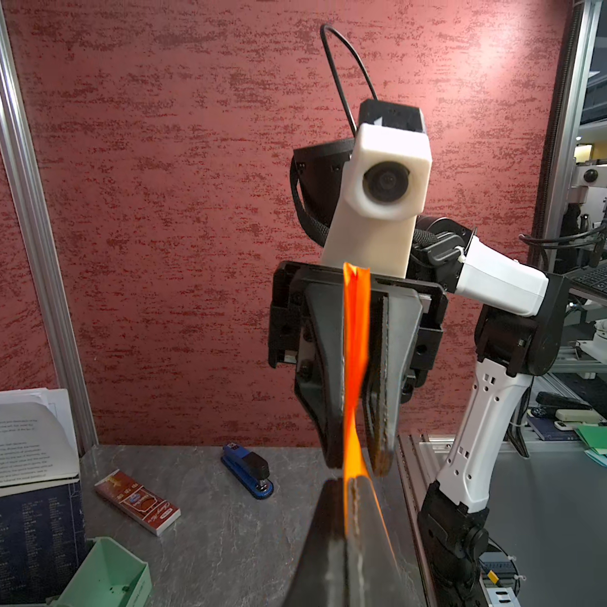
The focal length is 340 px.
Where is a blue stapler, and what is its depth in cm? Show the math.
Pixel: (250, 469)
Edge pixels: (227, 443), (272, 492)
Size in pixels = √((272 − 227)² + (492 − 443)²) = 67 px
Real size ≈ 14.6 cm
Distance from the camera = focal length × real size / size in pixels = 340 × 14.6 / 67 = 74.1 cm
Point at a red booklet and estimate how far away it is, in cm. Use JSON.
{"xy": [152, 511], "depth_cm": 62.4}
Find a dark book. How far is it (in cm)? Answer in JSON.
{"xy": [20, 538], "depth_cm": 44.6}
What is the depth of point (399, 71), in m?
0.63
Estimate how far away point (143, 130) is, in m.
0.65
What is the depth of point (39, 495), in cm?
44.9
